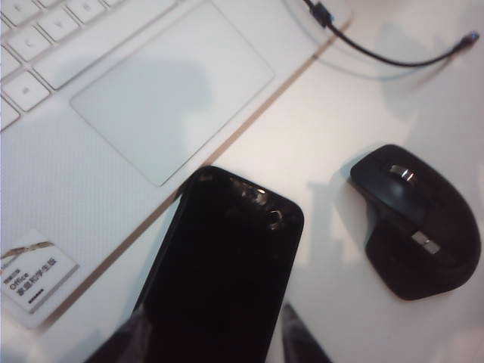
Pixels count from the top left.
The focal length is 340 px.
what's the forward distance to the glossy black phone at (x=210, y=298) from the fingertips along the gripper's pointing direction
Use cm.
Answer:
7.9 cm
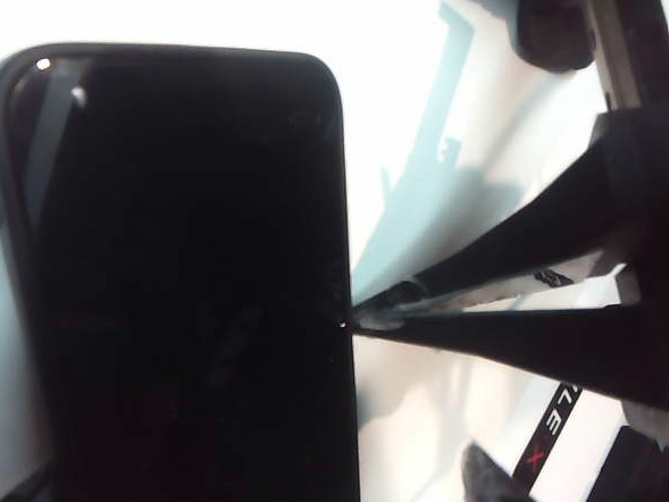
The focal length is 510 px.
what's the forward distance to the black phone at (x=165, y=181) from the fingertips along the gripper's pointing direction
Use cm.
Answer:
3.7 cm
